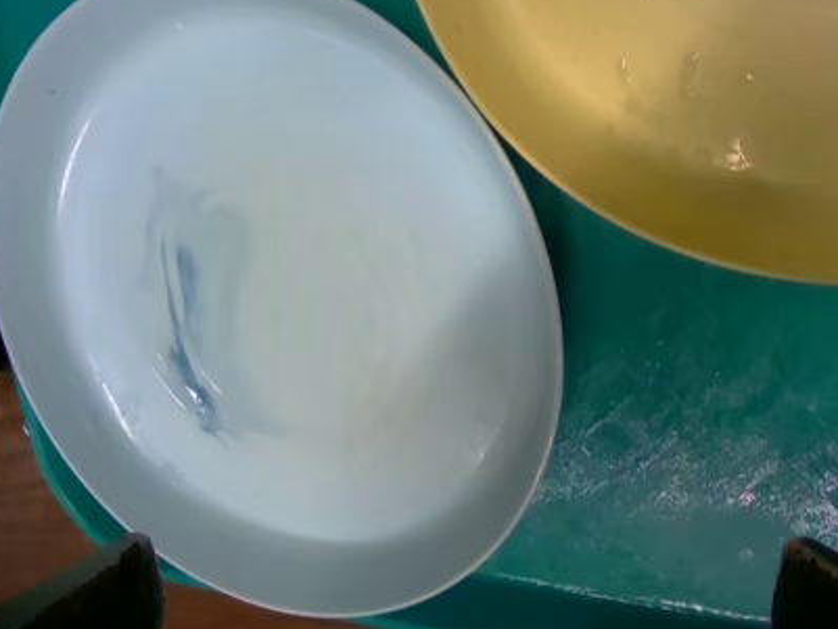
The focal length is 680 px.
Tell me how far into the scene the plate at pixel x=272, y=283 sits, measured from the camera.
20.0 cm
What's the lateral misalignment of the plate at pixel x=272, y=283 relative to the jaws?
5.7 cm to the left
